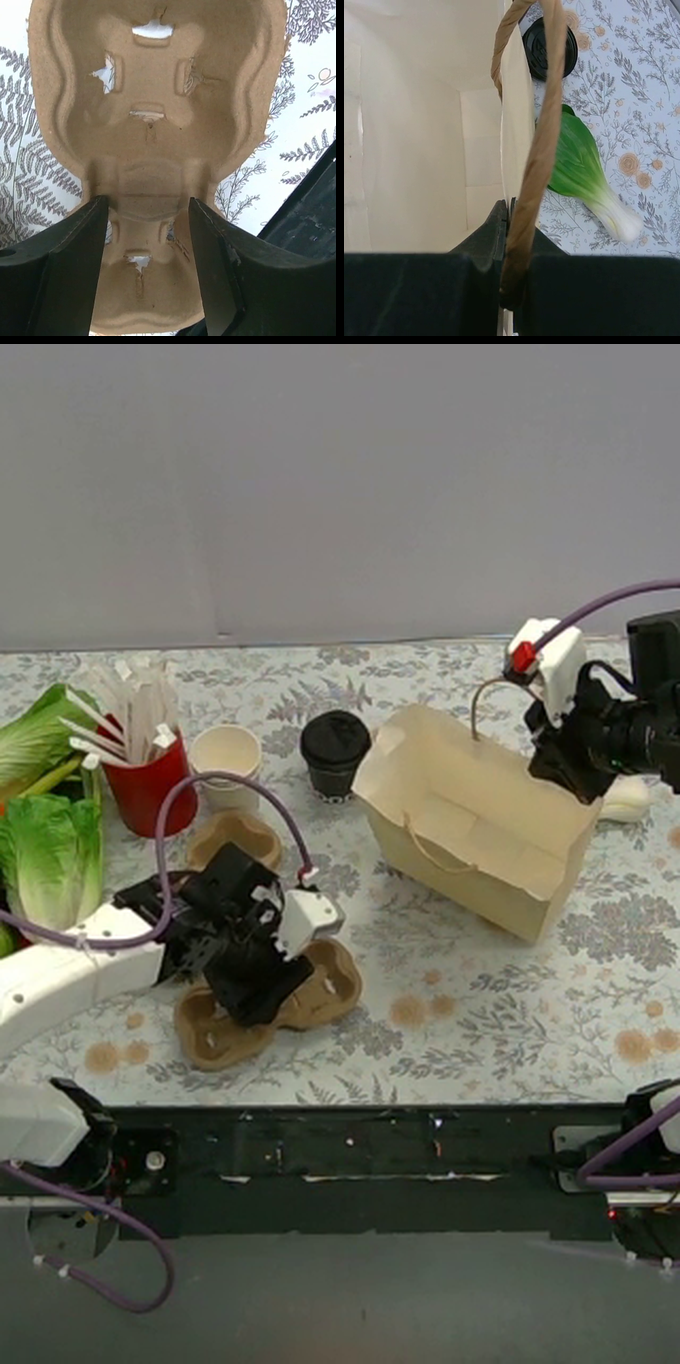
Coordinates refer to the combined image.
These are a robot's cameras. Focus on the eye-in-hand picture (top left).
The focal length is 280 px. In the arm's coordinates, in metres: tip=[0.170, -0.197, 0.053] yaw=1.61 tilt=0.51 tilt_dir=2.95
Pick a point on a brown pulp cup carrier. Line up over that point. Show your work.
Brown pulp cup carrier: pixel (156, 105)
Where the gripper would land: (147, 203)
Gap right in the image ≈ 0.008 m
Gap up in the image ≈ 0.048 m
Image right, in the arm's axes = (cos(yaw), sin(yaw)) = (cos(1.61), sin(1.61)) = (-0.039, 0.999)
Image up, in the arm's axes = (-sin(yaw), cos(yaw)) = (-0.999, -0.039)
Move = gap right · image right + gap up · image up = 0.008 · (-0.039, 0.999) + 0.048 · (-0.999, -0.039) = (-0.048, 0.006) m
New position = tip + move = (0.170, -0.197) + (-0.048, 0.006) = (0.122, -0.191) m
Length of the move = √((-0.048)² + 0.006²) = 0.048 m
Lined up to begin with (within 0.02 m)? 0.048 ≥ 0.02, so no
